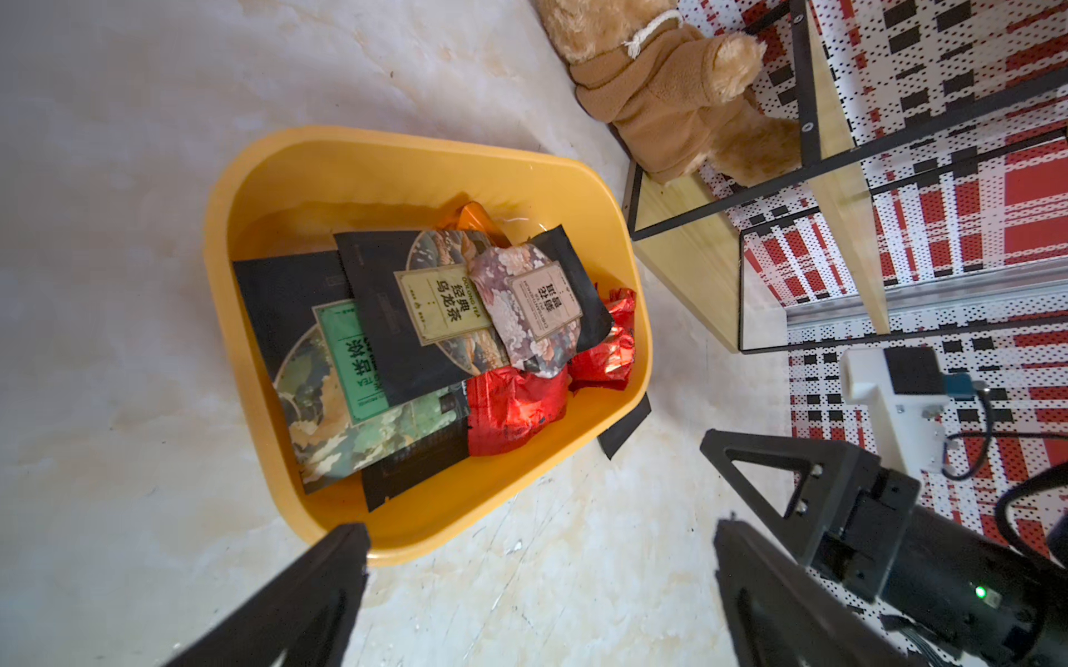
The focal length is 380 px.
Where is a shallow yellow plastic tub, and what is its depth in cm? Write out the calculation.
Position in the image: (317, 182)
Edges: (385, 133), (485, 513)
Size in pixels = √((485 − 385)² + (513 − 133)²) = 393 px
Physical size ≈ 16.5 cm
Depth = focal length × physical size ÷ size in pixels = 380 × 16.5 ÷ 393 = 16.0 cm
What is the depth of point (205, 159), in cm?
17.1
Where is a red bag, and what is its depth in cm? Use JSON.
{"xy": [513, 399], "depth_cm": 21.0}
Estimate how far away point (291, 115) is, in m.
0.198
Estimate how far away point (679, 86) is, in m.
0.313
